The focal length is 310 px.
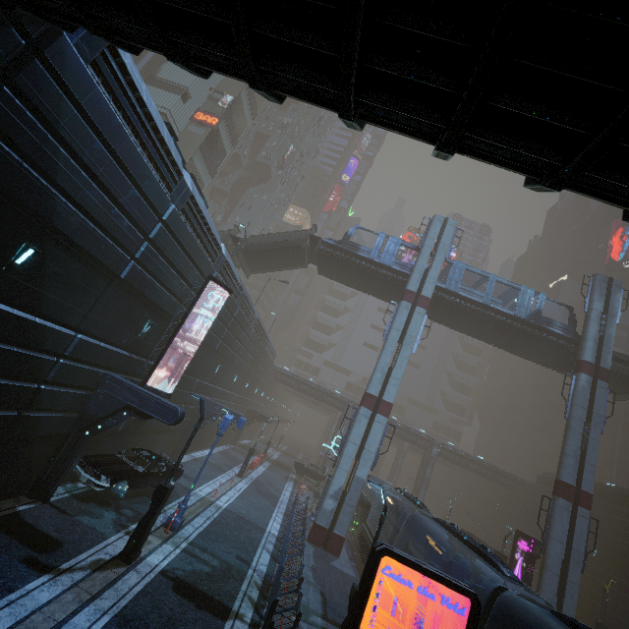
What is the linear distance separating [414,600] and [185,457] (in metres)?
19.0

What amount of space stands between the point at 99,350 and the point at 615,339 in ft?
250

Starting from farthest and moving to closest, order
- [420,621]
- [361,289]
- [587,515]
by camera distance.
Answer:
[361,289], [587,515], [420,621]

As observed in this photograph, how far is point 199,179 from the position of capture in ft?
133

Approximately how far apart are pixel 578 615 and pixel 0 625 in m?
46.1

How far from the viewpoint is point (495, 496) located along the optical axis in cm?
4928

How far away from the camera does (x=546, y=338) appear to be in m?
25.9

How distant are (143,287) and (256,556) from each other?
44.5ft

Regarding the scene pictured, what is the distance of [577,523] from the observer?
2033 cm

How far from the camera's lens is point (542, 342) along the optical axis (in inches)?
1024

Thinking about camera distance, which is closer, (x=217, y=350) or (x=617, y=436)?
(x=217, y=350)

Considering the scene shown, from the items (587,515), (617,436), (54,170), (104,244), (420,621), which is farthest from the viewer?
(617,436)

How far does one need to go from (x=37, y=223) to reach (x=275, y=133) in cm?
5741

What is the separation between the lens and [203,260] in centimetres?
1652

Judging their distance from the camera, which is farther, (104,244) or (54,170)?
(104,244)

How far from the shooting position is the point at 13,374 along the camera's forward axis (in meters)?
9.20

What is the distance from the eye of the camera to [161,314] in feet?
50.1

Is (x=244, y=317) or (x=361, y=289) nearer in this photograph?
(x=244, y=317)

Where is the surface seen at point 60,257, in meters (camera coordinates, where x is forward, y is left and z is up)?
(9.34, 7.55, 1.68)

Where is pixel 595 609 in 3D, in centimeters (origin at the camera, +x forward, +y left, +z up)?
(2920, -2605, -2742)

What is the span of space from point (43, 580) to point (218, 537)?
8.13m

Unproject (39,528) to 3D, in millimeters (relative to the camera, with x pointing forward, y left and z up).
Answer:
(10266, 8966, -6977)

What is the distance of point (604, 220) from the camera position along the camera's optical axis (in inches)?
2785
